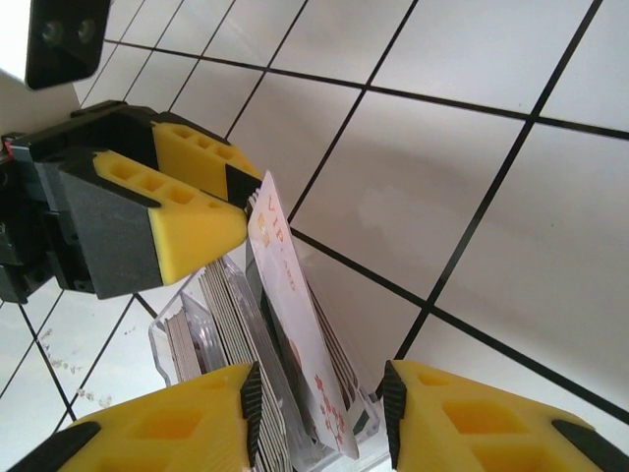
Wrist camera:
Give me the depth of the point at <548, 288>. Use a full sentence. The range from the camera to the point at <548, 288> is 15.4 centimeters.
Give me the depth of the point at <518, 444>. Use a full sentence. The range from the camera to the point at <518, 444> is 5.7 centimeters.
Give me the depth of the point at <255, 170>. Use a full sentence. The range from the camera to the point at <255, 170> is 18.8 centimeters.
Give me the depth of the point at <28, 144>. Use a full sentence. The range from the camera to the point at <28, 144> is 14.0 centimeters.
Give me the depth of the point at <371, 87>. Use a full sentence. The range from the camera to the point at <371, 87> is 23.8 centimeters.
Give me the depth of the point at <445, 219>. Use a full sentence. The range from the camera to the point at <445, 219> is 18.5 centimeters.
